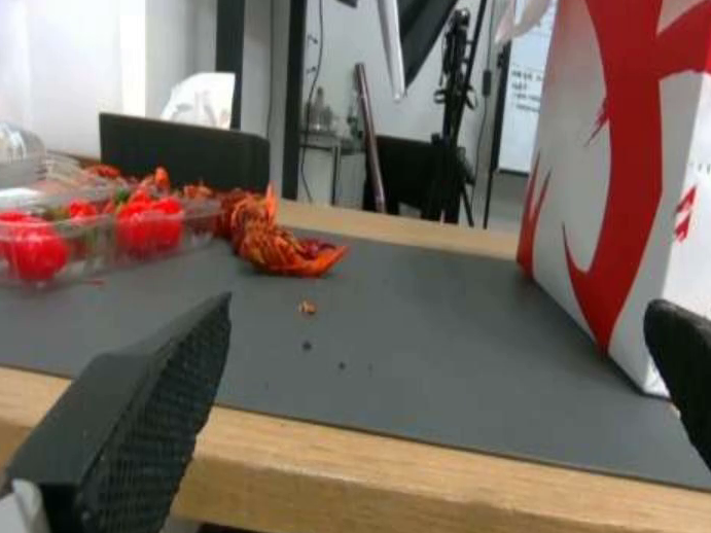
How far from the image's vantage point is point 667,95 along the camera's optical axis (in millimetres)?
260

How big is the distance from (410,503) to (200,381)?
0.299 feet

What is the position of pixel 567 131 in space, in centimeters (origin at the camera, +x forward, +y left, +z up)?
(38.3, -16.8, 8.0)

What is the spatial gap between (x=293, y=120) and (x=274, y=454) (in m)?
1.378

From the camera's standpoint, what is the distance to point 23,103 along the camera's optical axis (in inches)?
36.07

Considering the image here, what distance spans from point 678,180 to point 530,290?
0.208 meters

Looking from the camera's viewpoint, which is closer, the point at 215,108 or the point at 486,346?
the point at 486,346

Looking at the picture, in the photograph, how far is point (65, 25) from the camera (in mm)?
848

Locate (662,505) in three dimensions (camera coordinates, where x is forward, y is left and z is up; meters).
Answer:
(0.171, -0.112, -0.066)

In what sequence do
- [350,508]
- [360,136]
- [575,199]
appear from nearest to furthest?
[350,508] → [575,199] → [360,136]

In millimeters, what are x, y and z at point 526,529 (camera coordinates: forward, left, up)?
(164, -59, -68)

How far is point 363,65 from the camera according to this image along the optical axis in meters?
2.820

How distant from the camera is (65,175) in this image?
21.38 inches

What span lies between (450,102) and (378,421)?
6.819 ft

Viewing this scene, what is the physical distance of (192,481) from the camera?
0.603ft

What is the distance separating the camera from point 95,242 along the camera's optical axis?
0.364 meters

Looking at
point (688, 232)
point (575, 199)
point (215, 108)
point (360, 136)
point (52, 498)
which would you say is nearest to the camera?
point (52, 498)

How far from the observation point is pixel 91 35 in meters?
0.843

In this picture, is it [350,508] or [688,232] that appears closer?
[350,508]

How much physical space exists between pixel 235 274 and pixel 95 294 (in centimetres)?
10.4

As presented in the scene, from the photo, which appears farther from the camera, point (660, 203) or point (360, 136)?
point (360, 136)

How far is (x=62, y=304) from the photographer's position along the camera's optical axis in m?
0.313

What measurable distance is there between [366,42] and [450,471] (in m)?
2.800
